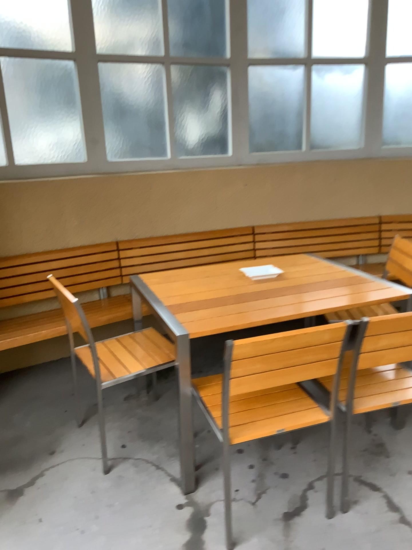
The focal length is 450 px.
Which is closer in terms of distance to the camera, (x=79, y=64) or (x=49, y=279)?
(x=49, y=279)

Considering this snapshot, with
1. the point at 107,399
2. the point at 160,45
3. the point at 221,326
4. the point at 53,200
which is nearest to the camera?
the point at 221,326

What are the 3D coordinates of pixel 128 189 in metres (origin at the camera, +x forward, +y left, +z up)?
(3.19, 0.54, 0.56)

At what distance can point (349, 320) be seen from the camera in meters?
1.70

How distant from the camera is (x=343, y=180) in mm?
3695

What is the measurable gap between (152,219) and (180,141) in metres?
0.65

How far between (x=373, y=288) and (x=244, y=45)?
2179mm

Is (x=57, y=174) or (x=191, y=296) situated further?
(x=57, y=174)

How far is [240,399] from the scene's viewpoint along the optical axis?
70.3 inches

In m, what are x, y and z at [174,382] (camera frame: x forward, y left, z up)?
(2.89, 0.20, -0.72)

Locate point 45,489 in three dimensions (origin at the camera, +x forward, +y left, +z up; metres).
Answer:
(1.97, 0.69, -0.96)

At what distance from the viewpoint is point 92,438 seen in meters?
2.29

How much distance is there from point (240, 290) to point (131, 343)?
25.3 inches

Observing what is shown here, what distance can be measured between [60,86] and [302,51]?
1.85 meters

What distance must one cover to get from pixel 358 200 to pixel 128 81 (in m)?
2.02

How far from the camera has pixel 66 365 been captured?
3.09 meters

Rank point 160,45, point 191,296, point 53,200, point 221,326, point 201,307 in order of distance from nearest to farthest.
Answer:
point 221,326 < point 201,307 < point 191,296 < point 53,200 < point 160,45

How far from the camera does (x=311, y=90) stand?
362cm

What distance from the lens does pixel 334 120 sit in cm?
372

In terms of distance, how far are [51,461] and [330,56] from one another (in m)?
3.40

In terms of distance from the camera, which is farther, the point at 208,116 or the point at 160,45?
the point at 208,116

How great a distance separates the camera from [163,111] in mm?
3348

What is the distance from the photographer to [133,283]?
2264 millimetres
